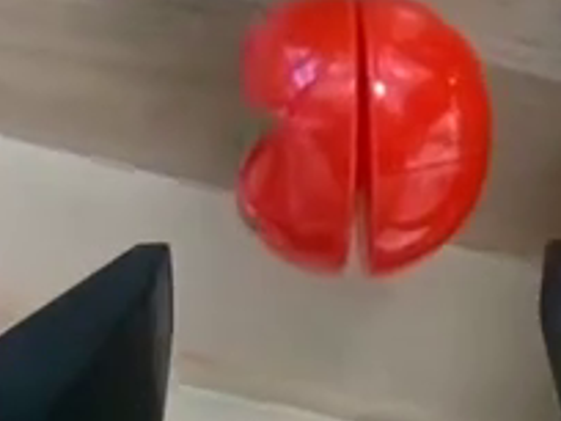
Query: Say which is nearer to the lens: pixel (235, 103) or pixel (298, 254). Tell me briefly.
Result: Looking at pixel (235, 103) and pixel (298, 254), what sits nearer the lens is pixel (298, 254).
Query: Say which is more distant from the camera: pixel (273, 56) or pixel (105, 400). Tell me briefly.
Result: Depth comparison of pixel (273, 56) and pixel (105, 400): the farther is pixel (273, 56).
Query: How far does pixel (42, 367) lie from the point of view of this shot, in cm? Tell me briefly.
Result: The estimated depth of pixel (42, 367) from the camera is 7.3 cm.
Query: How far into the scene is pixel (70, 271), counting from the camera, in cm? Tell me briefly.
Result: The camera is separated from pixel (70, 271) by 22.0 cm.
